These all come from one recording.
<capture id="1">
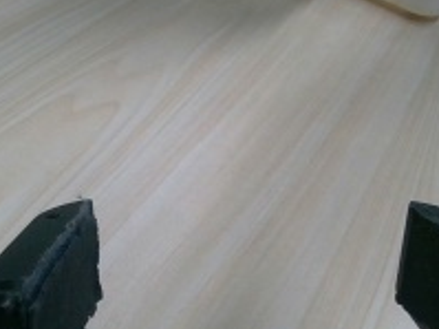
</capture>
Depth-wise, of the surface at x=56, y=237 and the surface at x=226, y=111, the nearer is the surface at x=56, y=237.
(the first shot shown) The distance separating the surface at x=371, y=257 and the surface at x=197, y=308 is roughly 82 millimeters.
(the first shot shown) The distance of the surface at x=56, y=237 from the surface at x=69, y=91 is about 182 millimeters.
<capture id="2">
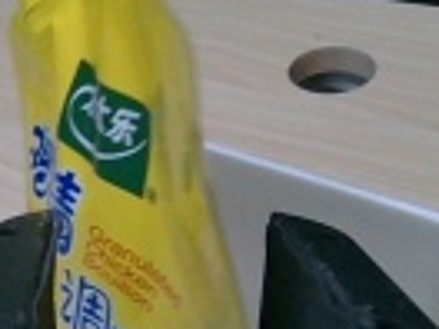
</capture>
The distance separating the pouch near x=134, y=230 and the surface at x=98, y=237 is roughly 13 millimeters.
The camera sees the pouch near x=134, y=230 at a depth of 140 millimeters.
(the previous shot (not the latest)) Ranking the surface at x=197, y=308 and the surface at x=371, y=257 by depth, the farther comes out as the surface at x=371, y=257.
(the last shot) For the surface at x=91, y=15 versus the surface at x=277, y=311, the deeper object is the surface at x=91, y=15.
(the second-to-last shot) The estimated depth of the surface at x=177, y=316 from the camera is 177 millimeters.
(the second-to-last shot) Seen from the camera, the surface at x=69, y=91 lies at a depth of 249 millimeters.
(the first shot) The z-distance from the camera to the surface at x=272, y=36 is 312 millimeters.
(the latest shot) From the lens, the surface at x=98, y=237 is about 149 millimeters away.
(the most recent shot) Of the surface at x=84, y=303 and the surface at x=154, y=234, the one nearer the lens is the surface at x=154, y=234.
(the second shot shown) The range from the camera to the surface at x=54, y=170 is 161 millimeters.
